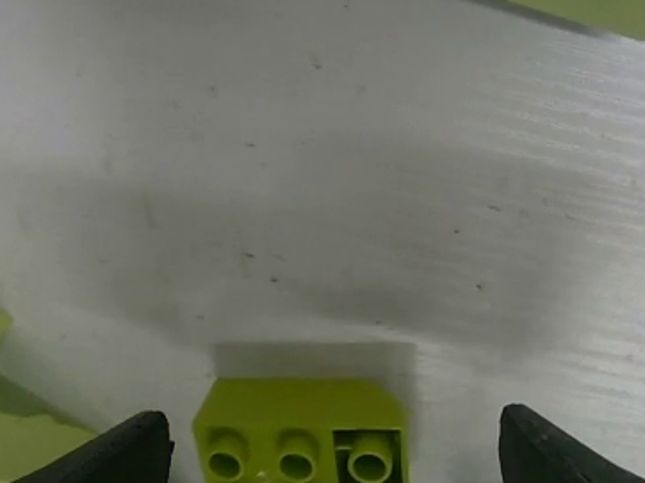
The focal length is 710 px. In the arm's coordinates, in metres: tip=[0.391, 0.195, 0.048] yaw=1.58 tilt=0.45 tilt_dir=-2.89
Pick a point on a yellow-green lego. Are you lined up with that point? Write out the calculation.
Yellow-green lego: at (305, 458)
Going straight down, the gripper lands at: (334, 417)
Offset right in the image ≈ -0.006 m
Offset up in the image ≈ -0.010 m
Image right, in the arm's axes = (cos(yaw), sin(yaw)) = (cos(1.58), sin(1.58)) = (-0.009, 1.000)
Image up, in the arm's axes = (-sin(yaw), cos(yaw)) = (-1.000, -0.009)
Move = offset right × image right + offset up × image up = -0.006 × (-0.009, 1.000) + (-0.010) × (-1.000, -0.009) = (0.010, -0.006) m
Goal = tip + move = (0.391, 0.195) + (0.010, -0.006) = (0.401, 0.189) m
Length of the move = √(0.010² + (-0.006)²) = 0.012 m
Lined up (within 0.02 m)? 0.012 < 0.02, so yes
